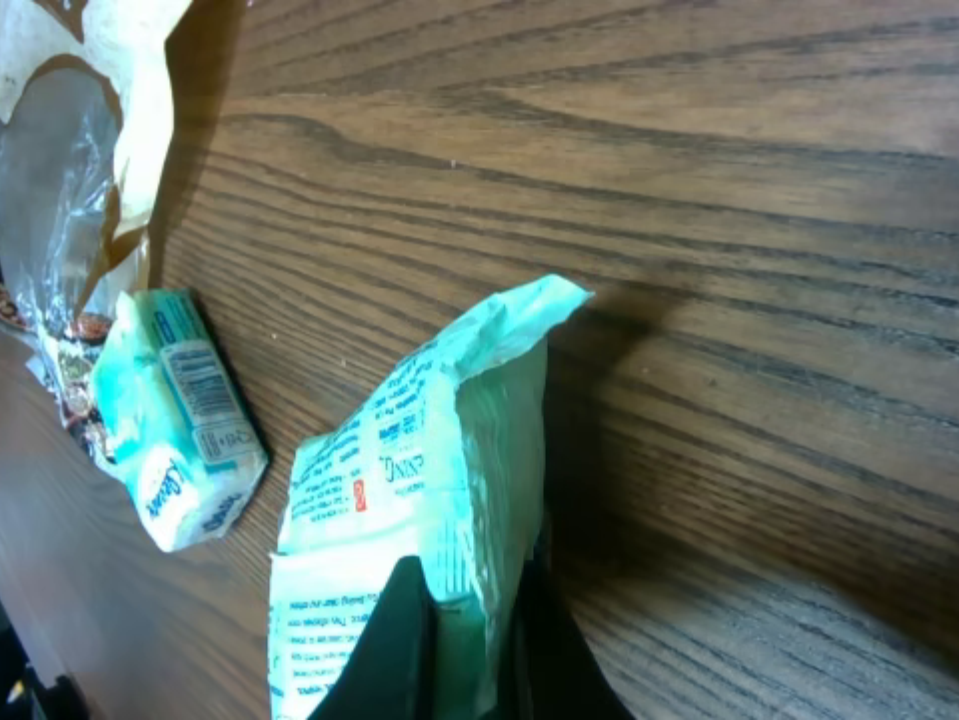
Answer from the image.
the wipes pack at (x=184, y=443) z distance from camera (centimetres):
19
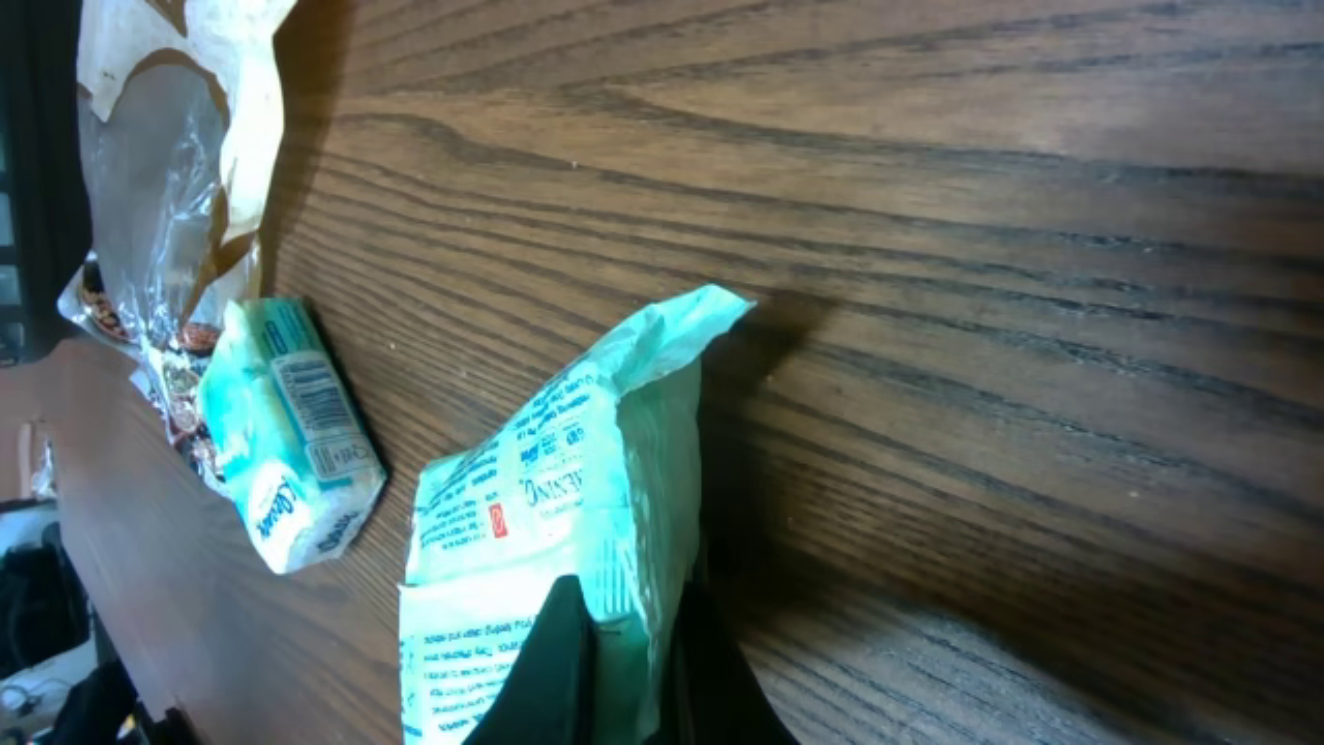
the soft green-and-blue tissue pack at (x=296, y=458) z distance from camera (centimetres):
19
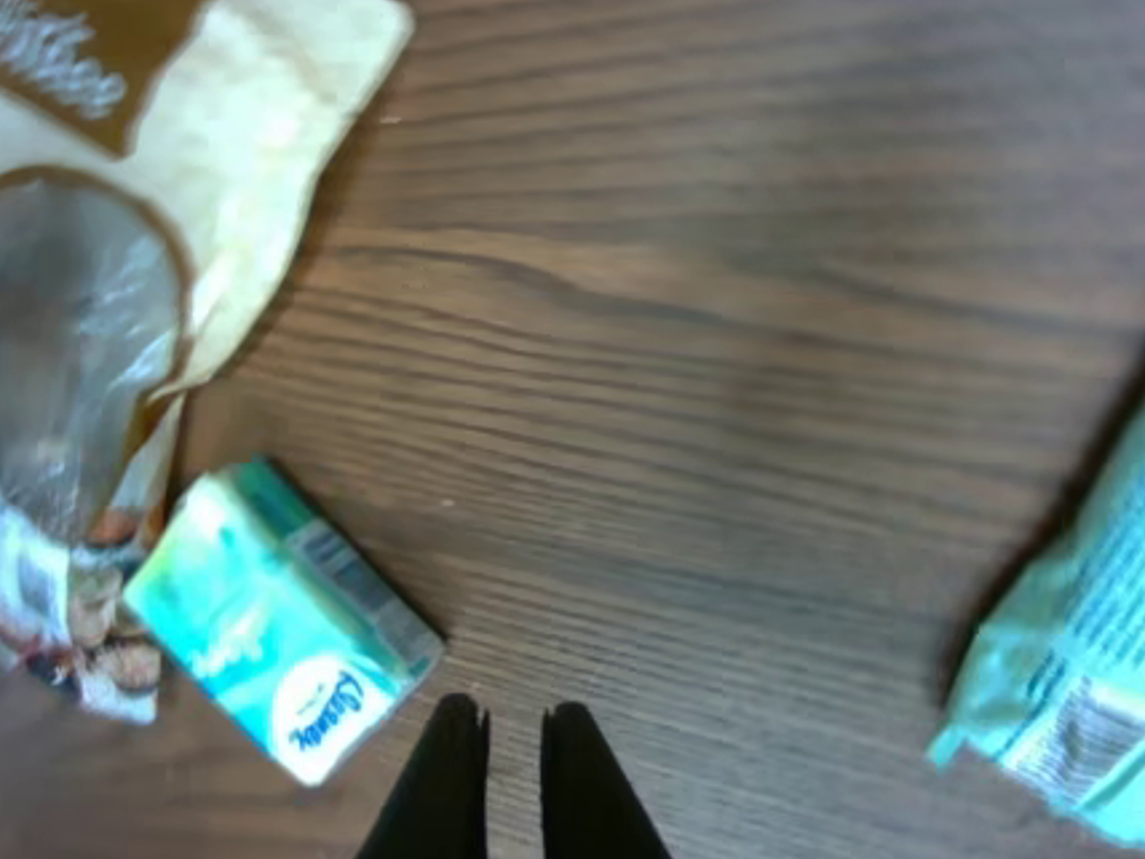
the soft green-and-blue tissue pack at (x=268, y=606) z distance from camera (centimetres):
22
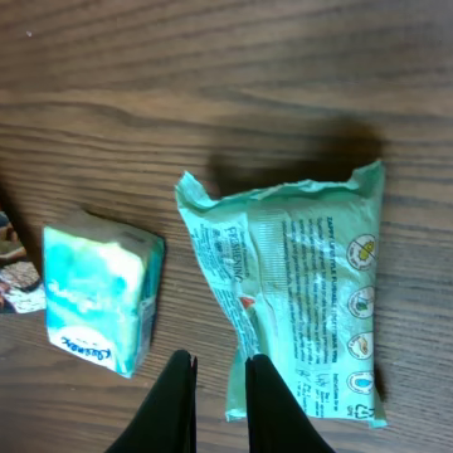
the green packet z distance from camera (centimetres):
14
